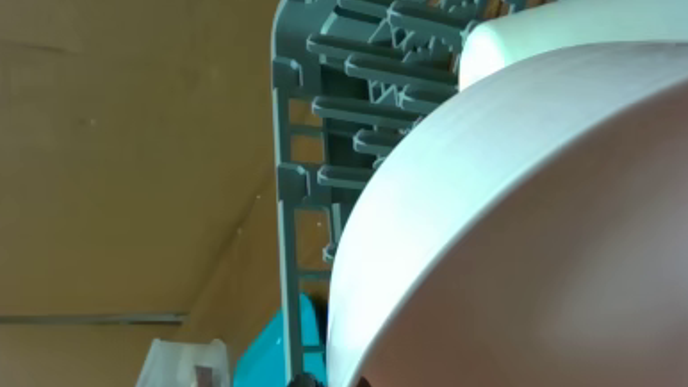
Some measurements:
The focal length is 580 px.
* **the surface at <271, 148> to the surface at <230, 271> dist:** 264 mm.
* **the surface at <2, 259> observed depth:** 868 mm.
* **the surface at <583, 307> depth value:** 151 mm.
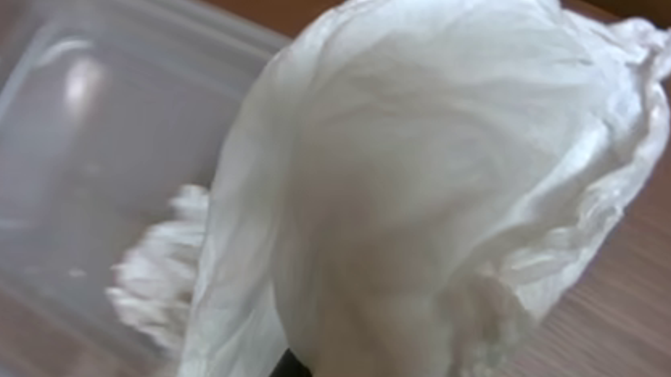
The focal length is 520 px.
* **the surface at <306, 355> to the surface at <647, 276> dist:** 271 mm.
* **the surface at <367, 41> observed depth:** 116 mm.
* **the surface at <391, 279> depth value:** 92 mm.
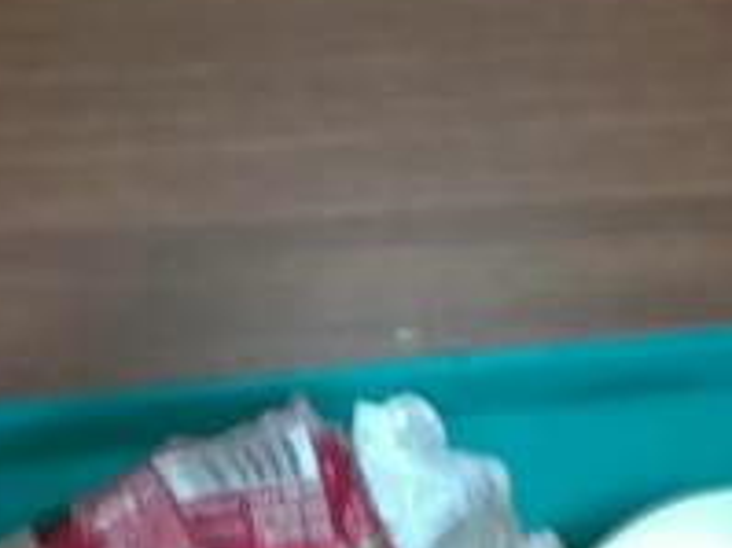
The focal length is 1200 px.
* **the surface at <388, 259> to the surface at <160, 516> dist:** 104 mm.
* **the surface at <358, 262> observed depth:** 327 mm.
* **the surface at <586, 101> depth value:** 349 mm.
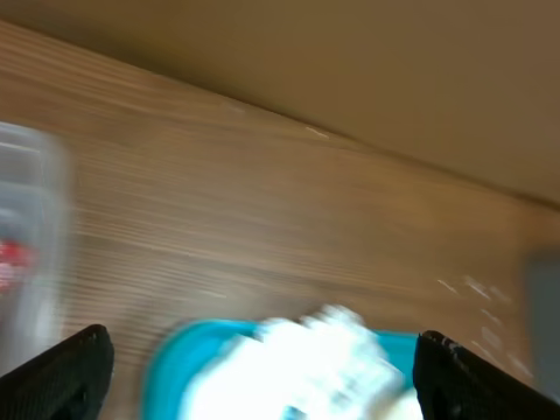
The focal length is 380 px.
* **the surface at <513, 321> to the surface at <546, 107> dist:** 251 mm.
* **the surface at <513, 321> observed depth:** 455 mm.
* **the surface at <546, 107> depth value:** 347 mm.
